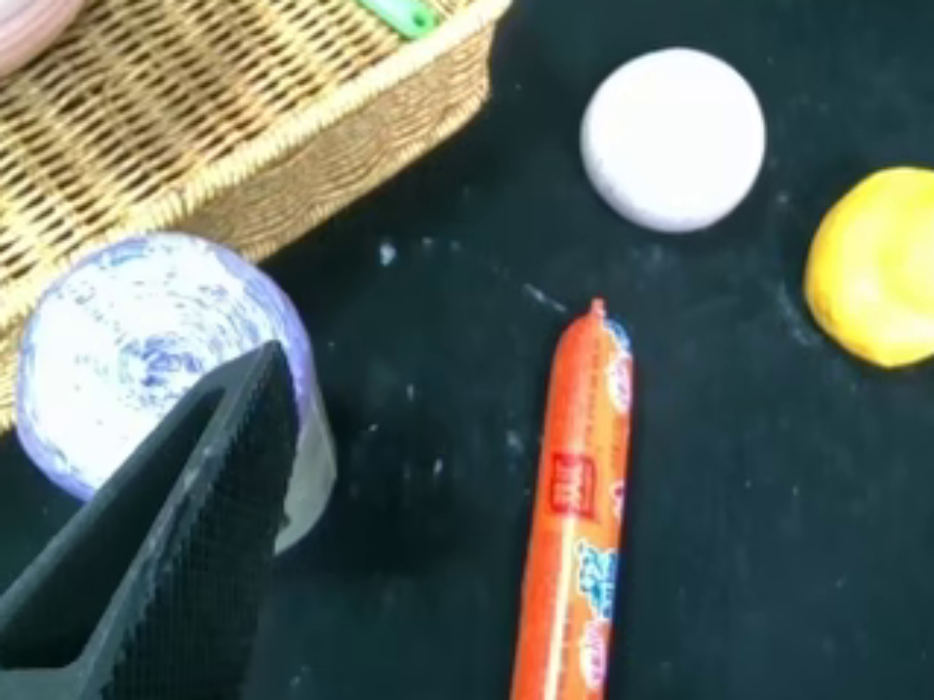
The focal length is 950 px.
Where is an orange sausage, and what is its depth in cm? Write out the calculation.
Position in the image: (563, 654)
Opposite edges: (525, 569), (612, 579)
Span in pixels = sqrt((612 - 525)^2 + (579 - 569)^2) = 88 px
True span: about 2.8 cm
Depth = focal length * true span / span in pixels = 950 * 2.8 / 88 = 30.2 cm
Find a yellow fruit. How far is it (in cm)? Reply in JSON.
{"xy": [909, 262], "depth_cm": 32.2}
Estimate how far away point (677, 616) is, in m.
0.330
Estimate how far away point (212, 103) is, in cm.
33.8
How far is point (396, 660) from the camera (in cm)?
30.6
